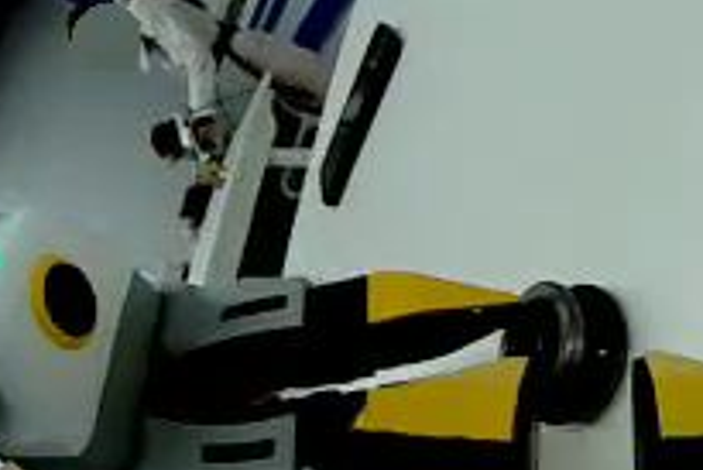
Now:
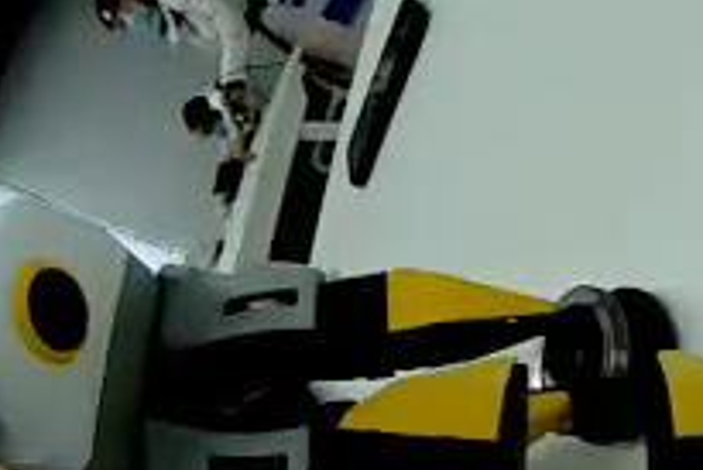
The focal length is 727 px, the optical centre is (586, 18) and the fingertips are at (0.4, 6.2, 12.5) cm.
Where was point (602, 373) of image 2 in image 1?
[559, 360]
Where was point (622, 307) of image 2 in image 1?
[578, 301]
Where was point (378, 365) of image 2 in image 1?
[362, 350]
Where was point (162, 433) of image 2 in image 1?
[161, 428]
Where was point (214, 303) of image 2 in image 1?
[211, 310]
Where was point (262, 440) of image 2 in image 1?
[251, 429]
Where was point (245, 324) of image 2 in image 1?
[240, 327]
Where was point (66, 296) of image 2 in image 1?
[77, 288]
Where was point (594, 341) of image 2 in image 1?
[553, 331]
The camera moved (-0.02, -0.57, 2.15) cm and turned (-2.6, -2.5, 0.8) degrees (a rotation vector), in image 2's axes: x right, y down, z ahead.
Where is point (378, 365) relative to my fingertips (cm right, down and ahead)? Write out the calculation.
Same point in image 1: (362, 350)
Lens distortion: large, but it has little effect on this depth
Corrected for the turn = (362, 350) rotated by (2.6, 2.5, -0.8) degrees = (404, 310)
Shift in y = 310 − 365 = -55 px
Pixels from centre = 310 − 18 = 292 px
Depth = (focal length × move down − pixels from centre × move ahead) ÷ shift = (727 × (-0.57) − 292 × 2.15) ÷ (-55) = (-414.39 − 627.8) ÷ (-55) = -1042.19 ÷ (-55) = 18.9 cm
Right of the camera ≈ -6.1 cm
Down from the camera ≈ 10.1 cm
Offset = (right, down, depth) − fingertips = (-6.1, 10.1, 18.9) − (0.4, 6.2, 12.5) = (-6.5, 3.9, 6.4) cm
Would closing now pinch that exact spot? no
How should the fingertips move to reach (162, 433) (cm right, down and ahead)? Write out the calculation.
Same point in image 1: (161, 428)
Lens distortion: too large to triangulate
Depth by eye ≈ 15.4 cm
Right of the camera ≈ -11.9 cm
Down from the camera ≈ 11.7 cm
Offset = (right, down, depth) − fingertips = (-11.9, 11.7, 15.4) − (0.4, 6.2, 12.5) = (-12.3, 5.5, 2.9) cm
Would closing now pinch that exact spot? no
